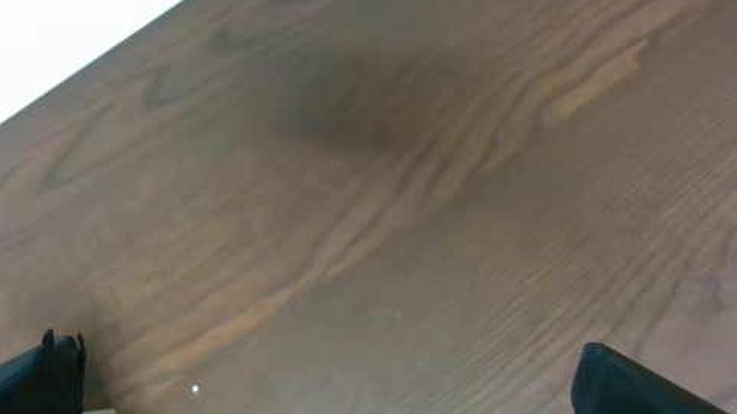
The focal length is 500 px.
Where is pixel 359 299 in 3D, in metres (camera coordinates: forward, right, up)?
(0.409, -0.008, -0.075)

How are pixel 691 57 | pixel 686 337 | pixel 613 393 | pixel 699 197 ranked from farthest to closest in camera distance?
pixel 691 57 → pixel 699 197 → pixel 686 337 → pixel 613 393

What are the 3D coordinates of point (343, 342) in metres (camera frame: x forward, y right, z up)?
(0.400, -0.020, -0.108)

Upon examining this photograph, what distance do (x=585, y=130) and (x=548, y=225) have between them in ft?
0.29

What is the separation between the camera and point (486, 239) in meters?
0.41

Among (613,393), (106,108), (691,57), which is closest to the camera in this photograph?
(613,393)

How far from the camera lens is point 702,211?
1.308ft

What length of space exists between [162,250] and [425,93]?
0.28 meters

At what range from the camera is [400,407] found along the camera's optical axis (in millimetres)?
381

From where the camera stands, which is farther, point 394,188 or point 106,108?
point 106,108

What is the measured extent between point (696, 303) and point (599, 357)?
35.1 centimetres

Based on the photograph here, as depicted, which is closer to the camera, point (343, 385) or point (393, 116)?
point (343, 385)

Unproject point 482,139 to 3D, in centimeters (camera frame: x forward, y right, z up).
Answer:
(43.8, 9.7, 5.9)

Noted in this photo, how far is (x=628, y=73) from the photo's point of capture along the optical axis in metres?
0.44

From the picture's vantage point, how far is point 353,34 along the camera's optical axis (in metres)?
0.49

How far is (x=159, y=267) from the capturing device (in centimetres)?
43.8

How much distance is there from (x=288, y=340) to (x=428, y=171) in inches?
7.25

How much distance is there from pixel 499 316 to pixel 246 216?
22.8 centimetres

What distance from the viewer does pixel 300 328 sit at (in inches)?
16.02

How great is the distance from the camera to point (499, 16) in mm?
474

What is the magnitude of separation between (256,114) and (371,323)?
0.23 meters

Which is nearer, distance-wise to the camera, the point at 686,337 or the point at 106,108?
the point at 686,337

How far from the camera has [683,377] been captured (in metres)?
0.37
